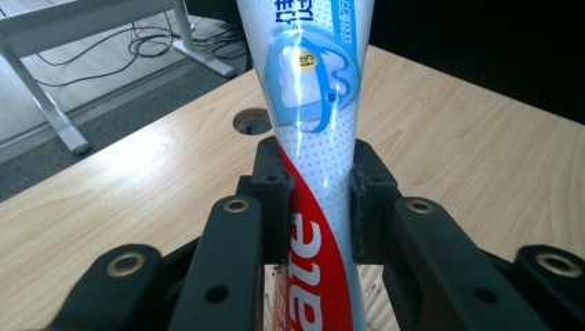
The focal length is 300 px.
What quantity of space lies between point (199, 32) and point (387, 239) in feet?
6.277

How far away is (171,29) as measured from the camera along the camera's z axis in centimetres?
172.5

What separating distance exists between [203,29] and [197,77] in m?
0.500

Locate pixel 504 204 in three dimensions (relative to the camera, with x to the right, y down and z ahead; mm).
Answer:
(191, 35, 268)

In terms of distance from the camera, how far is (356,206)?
0.278 feet

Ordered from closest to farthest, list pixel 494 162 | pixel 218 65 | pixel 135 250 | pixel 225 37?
1. pixel 135 250
2. pixel 494 162
3. pixel 218 65
4. pixel 225 37

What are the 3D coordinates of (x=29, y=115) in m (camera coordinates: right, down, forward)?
(-1.105, -0.213, 1.249)

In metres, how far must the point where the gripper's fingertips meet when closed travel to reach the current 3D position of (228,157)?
0.208

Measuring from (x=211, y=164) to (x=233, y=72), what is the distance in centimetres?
124.9

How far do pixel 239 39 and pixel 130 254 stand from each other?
1792 millimetres

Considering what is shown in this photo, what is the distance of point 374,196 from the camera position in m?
0.081

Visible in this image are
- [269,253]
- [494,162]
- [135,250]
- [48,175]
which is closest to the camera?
[135,250]

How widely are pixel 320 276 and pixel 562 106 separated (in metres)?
0.578

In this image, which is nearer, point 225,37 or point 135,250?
point 135,250

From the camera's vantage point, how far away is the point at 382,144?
1.048 feet

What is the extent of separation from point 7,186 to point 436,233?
4.595ft

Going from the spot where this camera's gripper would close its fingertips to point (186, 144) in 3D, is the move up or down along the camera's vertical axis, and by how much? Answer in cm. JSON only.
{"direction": "up", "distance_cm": 2.5}

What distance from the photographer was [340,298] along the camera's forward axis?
8.5 centimetres

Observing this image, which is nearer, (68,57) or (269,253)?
(269,253)

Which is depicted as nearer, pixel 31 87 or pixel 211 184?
pixel 211 184

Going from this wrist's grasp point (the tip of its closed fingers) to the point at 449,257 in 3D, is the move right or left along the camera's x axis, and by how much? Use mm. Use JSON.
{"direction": "right", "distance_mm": 21}

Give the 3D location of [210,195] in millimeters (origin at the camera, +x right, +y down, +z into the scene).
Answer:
(-75, 27, 275)

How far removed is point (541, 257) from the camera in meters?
0.061

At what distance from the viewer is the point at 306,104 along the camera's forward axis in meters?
0.085

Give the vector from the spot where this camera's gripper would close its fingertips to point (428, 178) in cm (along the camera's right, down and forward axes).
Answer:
(12.1, 1.0, 17.6)

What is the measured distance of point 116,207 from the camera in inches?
10.40

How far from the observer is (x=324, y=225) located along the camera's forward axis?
0.279ft
